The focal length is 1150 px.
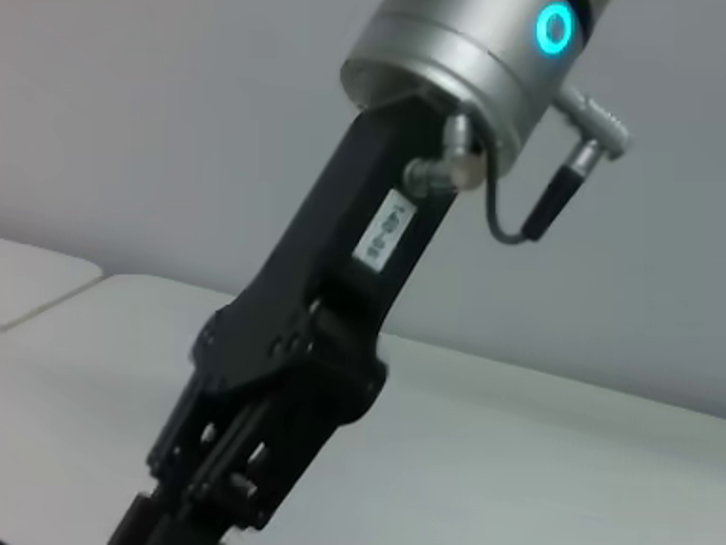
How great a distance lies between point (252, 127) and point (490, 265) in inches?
7.36

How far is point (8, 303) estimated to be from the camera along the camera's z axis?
2.369 ft

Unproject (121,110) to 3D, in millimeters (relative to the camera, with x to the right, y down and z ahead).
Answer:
(-167, -112, 806)

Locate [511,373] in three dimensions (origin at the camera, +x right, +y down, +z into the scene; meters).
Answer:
(0.100, 0.068, 0.772)

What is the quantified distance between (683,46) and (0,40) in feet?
1.493

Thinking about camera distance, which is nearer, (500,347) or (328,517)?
(328,517)

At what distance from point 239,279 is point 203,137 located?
0.337ft

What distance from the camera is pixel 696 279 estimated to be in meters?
0.756

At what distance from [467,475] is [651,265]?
23.2 cm

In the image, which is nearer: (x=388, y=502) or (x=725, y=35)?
(x=388, y=502)

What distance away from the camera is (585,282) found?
0.772m

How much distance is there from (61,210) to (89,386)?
0.246 m

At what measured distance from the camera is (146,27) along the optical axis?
0.785m

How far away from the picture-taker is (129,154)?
32.03 inches

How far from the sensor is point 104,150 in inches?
32.14

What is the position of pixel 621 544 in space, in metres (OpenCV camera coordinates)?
(0.127, 0.134, 0.563)

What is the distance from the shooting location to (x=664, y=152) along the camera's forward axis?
738 mm

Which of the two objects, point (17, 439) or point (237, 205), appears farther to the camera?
point (237, 205)

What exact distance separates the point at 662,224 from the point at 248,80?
288 mm

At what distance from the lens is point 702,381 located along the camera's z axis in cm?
77.3

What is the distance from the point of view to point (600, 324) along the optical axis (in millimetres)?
778
